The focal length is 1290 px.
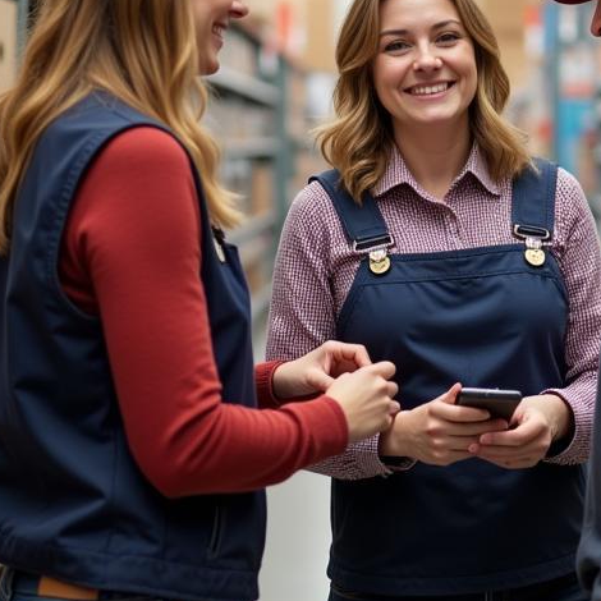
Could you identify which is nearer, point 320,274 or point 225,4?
point 225,4

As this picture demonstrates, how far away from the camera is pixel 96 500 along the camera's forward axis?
1.48m

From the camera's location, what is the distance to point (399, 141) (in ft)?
6.86

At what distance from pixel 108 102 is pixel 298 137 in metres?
13.2

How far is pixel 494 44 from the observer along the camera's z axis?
6.93 ft

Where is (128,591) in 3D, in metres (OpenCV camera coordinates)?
(-0.19, 0.32, 1.49)

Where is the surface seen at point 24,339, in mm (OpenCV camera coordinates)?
(-304, 41, 1479)

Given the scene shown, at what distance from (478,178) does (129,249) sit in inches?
31.6

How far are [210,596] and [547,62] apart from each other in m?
10.5

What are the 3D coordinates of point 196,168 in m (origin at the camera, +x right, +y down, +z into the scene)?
(-0.12, -0.15, 1.47)

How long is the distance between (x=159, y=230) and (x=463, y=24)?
34.3 inches

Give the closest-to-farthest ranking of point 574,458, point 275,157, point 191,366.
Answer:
point 191,366 < point 574,458 < point 275,157

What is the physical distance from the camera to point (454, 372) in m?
1.92

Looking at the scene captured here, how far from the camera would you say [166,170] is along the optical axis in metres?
1.41

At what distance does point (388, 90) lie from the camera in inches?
81.6

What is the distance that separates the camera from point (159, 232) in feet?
4.60

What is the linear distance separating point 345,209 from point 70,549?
737mm

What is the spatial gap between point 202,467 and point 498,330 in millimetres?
652

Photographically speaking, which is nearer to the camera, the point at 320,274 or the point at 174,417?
the point at 174,417

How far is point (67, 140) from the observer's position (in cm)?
143

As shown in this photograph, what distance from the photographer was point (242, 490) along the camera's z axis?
1.51m

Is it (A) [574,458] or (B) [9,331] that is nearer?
(B) [9,331]

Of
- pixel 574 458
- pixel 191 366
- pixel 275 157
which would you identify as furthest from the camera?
pixel 275 157
